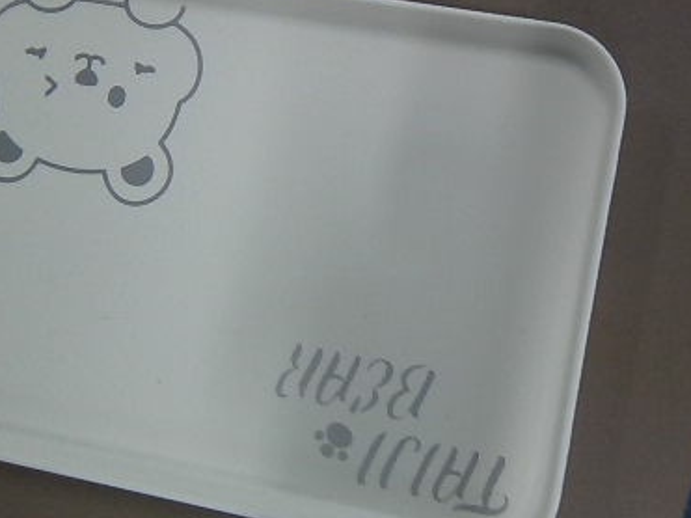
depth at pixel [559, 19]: 0.35 metres
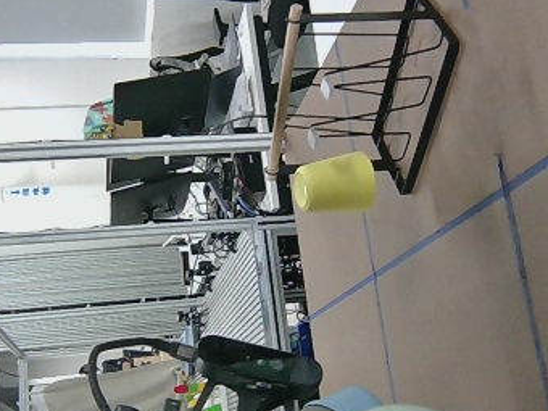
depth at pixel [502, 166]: 0.77 metres
